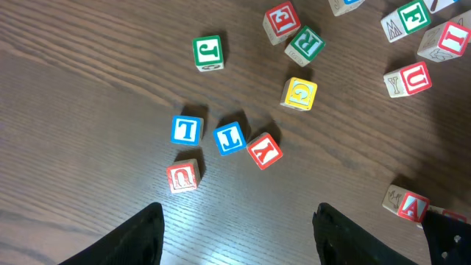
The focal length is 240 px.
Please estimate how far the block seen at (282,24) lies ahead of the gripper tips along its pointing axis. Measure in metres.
0.210 metres in the pointing direction.
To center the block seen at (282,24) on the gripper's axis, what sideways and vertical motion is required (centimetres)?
The sideways and vertical offset from the gripper's axis to the block seen at (282,24) is 4.8 centimetres to the right and 6.4 centimetres up.
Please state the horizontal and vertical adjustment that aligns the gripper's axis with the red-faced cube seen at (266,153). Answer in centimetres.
The gripper should go 3.2 centimetres to the right and 6.5 centimetres down.
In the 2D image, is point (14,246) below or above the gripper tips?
In the 2D image, point (14,246) is below the gripper tips.
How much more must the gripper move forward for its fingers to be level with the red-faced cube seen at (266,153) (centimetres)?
About 15.6 centimetres, forward only.
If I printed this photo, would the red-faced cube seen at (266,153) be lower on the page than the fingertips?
No.
